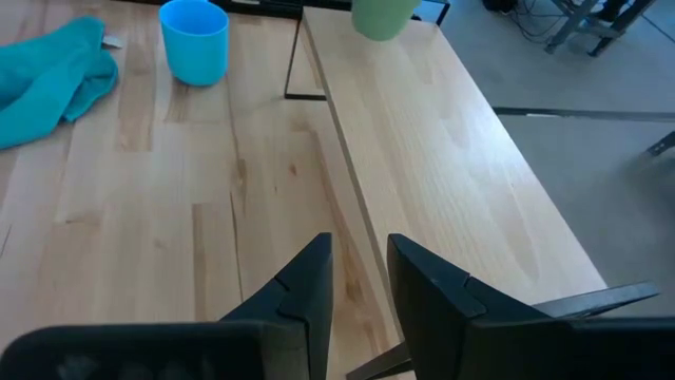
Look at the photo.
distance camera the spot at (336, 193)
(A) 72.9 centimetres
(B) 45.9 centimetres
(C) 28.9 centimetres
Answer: (B)
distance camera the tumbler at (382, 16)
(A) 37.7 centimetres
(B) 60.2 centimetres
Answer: (A)
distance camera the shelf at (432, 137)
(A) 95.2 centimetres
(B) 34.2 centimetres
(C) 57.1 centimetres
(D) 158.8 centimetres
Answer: (B)
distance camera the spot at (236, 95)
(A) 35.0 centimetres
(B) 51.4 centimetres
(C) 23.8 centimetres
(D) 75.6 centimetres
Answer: (B)
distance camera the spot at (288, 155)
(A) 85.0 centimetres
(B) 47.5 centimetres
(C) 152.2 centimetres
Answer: (B)
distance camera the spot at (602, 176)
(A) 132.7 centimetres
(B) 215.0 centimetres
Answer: (B)
